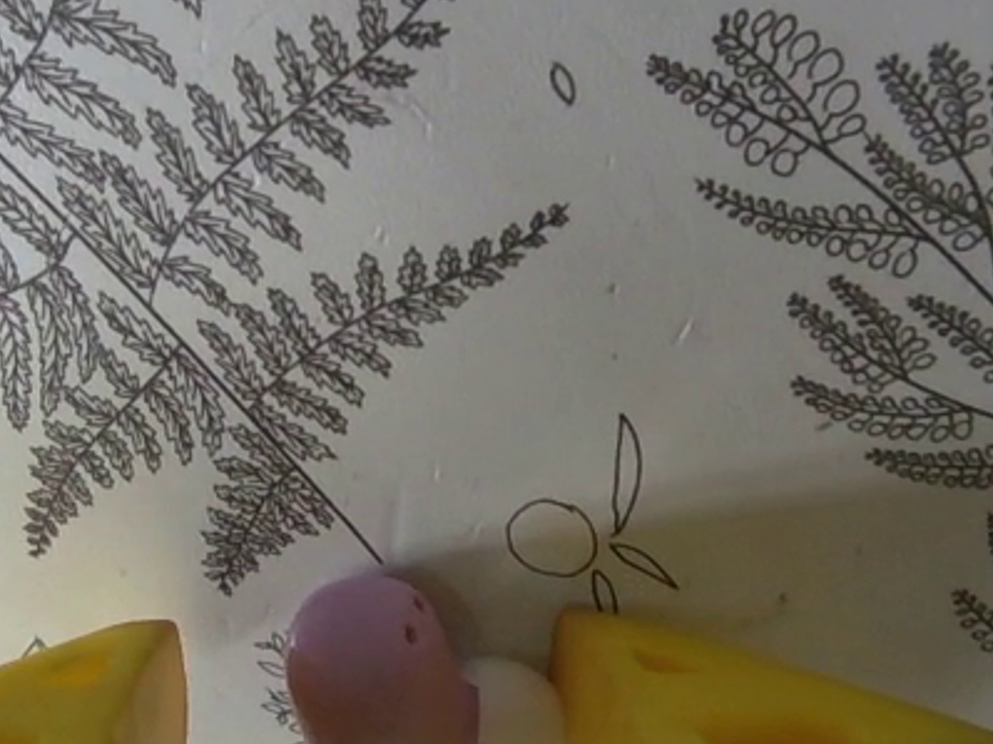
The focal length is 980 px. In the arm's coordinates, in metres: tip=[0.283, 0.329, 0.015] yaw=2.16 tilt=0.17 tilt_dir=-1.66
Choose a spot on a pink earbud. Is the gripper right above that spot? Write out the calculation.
Pink earbud: pixel (372, 688)
Where the gripper would land: (370, 663)
Offset right in the picture ≈ 0.001 m
Offset up in the picture ≈ 0.005 m (measured in the arm's xy plane; from this camera angle, the point appears below the landing spot)
Picture right, in the arm's axes = (cos(yaw), sin(yaw)) = (cos(2.16), sin(2.16)) = (-0.556, 0.831)
Picture up, in the arm's axes = (-sin(yaw), cos(yaw)) = (-0.831, -0.556)
Move = offset right * picture right + offset up * picture up = 0.001 * (-0.556, 0.831) + 0.005 * (-0.831, -0.556) = (-0.005, -0.002) m
Goal = tip + move = (0.283, 0.329) + (-0.005, -0.002) = (0.278, 0.327) m
Distance to move = sqrt((-0.005)^2 + (-0.002)^2) = 0.005 m
Lined up (within 0.02 m)? 0.005 < 0.02, so yes
